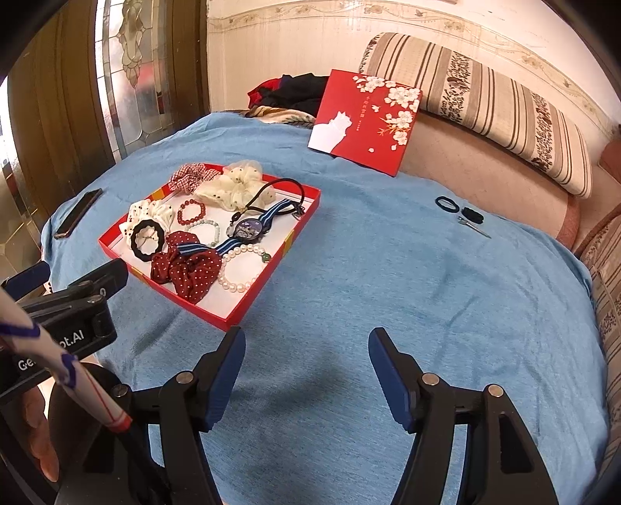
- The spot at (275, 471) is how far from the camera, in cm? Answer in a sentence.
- I'd say 14.2 centimeters.
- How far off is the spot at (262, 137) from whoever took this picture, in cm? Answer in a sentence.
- I'd estimate 58.0 centimeters.
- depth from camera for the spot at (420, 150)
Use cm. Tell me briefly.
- Around 51.5 centimeters.
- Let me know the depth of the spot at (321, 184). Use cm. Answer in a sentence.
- The depth is 41.4 centimeters.
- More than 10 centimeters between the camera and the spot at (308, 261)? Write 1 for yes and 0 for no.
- 1
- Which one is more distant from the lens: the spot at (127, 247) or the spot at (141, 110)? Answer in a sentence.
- The spot at (141, 110) is the farther one.
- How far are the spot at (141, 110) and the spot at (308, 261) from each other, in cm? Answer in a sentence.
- My estimate is 108.3 centimeters.
